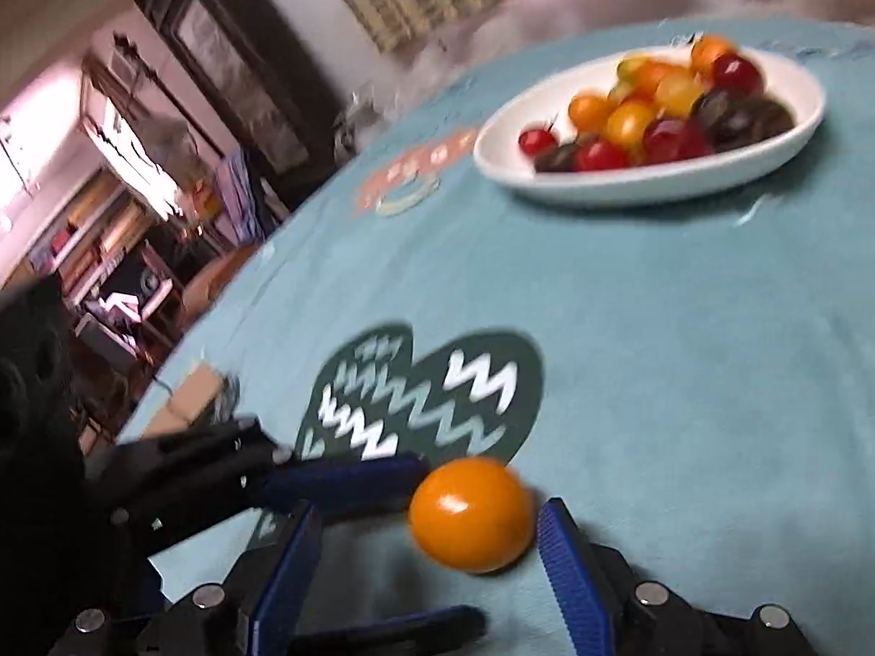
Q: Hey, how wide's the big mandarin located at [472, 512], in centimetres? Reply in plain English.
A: It measures about 3.6 cm.
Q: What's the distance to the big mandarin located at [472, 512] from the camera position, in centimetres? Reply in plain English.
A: Maybe 12.4 cm.
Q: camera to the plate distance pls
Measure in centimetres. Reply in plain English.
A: The depth is 15.7 cm.
